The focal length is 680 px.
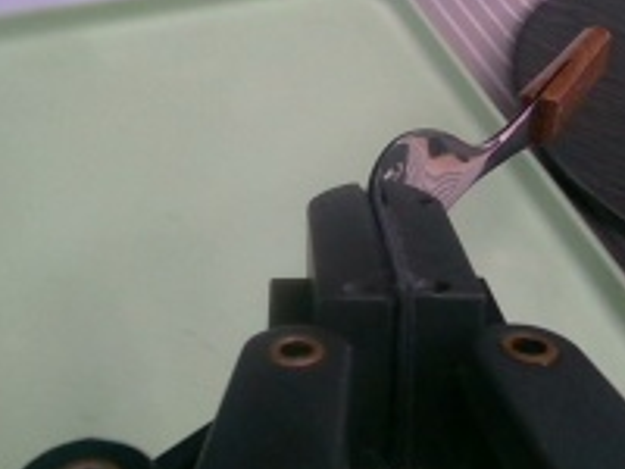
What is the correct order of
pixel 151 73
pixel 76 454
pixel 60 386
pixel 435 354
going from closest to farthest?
pixel 76 454 → pixel 435 354 → pixel 60 386 → pixel 151 73

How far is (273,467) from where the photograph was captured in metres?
0.06

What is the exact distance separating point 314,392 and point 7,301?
205 mm

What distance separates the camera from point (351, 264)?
0.300ft

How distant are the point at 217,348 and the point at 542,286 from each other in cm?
12.5

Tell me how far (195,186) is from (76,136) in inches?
2.29

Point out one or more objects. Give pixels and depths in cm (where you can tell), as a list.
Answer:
- shiny spoon (460, 161)
- tray (35, 236): 25.7 cm

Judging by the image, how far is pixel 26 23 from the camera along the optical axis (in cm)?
32.0

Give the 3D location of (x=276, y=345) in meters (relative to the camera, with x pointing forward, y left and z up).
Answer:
(0.074, 0.004, -0.012)

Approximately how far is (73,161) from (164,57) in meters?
0.07

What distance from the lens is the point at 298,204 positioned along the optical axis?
0.907ft

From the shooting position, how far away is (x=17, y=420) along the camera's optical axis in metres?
0.22

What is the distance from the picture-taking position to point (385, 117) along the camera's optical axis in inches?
12.21

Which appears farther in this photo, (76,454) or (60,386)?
(60,386)

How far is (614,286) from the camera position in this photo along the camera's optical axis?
25.5cm

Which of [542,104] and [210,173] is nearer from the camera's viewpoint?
[542,104]

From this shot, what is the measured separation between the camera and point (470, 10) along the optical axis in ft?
1.21

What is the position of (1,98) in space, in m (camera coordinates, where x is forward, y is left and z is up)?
(0.297, 0.138, 0.060)
